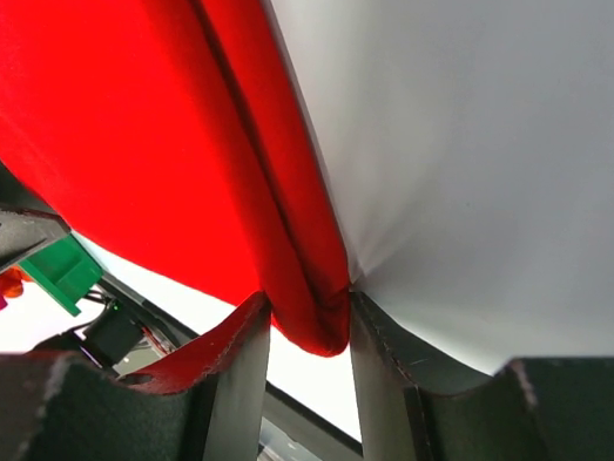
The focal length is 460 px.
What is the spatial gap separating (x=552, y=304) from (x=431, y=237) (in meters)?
0.03

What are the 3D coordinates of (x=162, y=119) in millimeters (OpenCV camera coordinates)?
(-44, -33, 141)

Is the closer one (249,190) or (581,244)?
(581,244)

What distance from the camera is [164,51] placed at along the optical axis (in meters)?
0.12

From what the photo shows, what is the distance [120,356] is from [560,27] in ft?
1.99

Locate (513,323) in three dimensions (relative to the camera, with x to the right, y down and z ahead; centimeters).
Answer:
(5.5, 2.5, 12.4)

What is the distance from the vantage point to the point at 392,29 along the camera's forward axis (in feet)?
0.30

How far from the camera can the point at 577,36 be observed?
0.07 metres

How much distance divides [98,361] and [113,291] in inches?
3.37

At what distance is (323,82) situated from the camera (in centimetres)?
10.9

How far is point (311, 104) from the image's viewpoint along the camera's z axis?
0.12 meters

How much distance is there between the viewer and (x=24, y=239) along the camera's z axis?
28.3 centimetres

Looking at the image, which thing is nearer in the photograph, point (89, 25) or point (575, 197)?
point (575, 197)

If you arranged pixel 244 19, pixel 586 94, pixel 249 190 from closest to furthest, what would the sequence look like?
pixel 586 94 < pixel 244 19 < pixel 249 190

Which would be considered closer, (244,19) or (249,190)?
(244,19)

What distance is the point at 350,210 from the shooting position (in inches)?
5.34

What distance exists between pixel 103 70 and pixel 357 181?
3.37 inches

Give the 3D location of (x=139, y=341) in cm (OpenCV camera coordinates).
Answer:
(-21.6, 14.4, 60.4)

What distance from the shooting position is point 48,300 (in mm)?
839

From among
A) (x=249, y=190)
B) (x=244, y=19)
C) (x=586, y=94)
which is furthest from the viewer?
(x=249, y=190)

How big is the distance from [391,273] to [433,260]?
0.064ft

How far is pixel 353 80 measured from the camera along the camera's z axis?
10.4 centimetres

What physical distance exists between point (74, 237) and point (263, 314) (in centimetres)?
46.7
